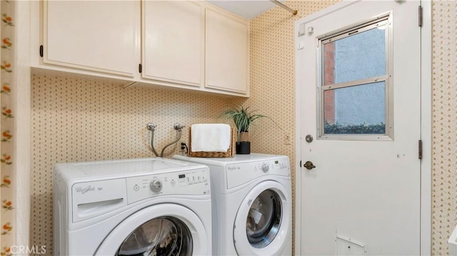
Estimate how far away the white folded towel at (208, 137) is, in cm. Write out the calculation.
Endpoints: (190, 137), (231, 137)
True size ≈ 30.3 cm
Size in the image = 231 - 190 = 41 px
Focal length ≈ 240 px
Depth = focal length · true size / size in the image = 240 · 30.3 / 41 = 177.4 cm
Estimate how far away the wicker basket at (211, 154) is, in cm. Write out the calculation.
Endpoints: (188, 141), (235, 143)
True size ≈ 35.8 cm
Size in the image = √((235 - 188)² + (143 - 141)²) = 47 px
Depth = focal length · true size / size in the image = 240 · 35.8 / 47 = 182.8 cm
